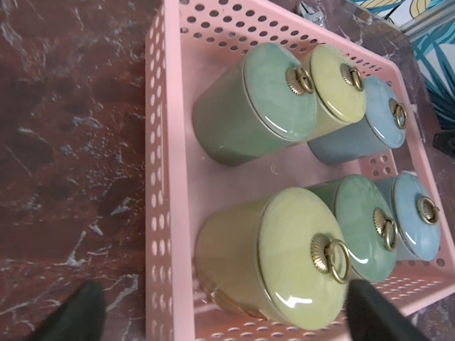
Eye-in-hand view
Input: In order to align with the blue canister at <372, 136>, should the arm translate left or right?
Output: Easy: right.
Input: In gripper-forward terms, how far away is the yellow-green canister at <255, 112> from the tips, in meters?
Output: Roughly 0.130 m ahead of the tips.
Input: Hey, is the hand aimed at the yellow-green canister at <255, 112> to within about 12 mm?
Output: no
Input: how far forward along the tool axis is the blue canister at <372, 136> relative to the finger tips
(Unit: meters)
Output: I'd say 0.206 m.
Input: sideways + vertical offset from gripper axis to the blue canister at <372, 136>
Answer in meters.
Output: Move the gripper 0.157 m to the right and 0.056 m down.
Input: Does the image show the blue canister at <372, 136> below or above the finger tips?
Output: In the image, the blue canister at <372, 136> is above the finger tips.
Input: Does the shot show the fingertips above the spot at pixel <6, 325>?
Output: Yes.
